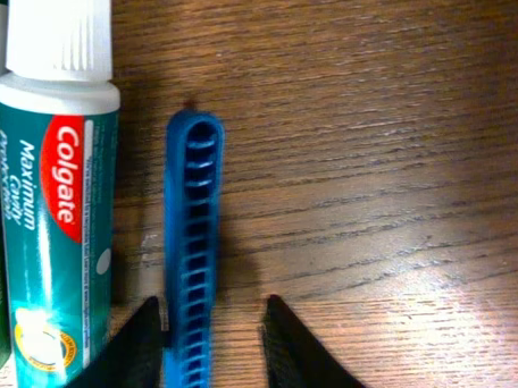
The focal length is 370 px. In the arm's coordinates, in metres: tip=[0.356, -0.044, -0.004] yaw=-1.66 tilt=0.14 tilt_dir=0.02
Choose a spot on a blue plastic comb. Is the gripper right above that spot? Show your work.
Blue plastic comb: at (197, 134)
Where the gripper would land: (213, 311)
Gap right in the image ≈ -0.004 m
Gap up in the image ≈ 0.047 m
Image right, in the arm's axes = (cos(yaw), sin(yaw)) = (cos(-1.66), sin(-1.66)) = (-0.089, -0.996)
Image up, in the arm's axes = (-sin(yaw), cos(yaw)) = (0.996, -0.089)
Move = gap right * image right + gap up * image up = -0.004 * (-0.089, -0.996) + 0.047 * (0.996, -0.089) = (0.047, 0.000) m
Goal = tip + move = (0.356, -0.044) + (0.047, 0.000) = (0.403, -0.044) m
Distance to move = sqrt(0.047^2 + 0.000^2) = 0.047 m
Lined up (within 0.02 m)? 0.047 >= 0.02, so no
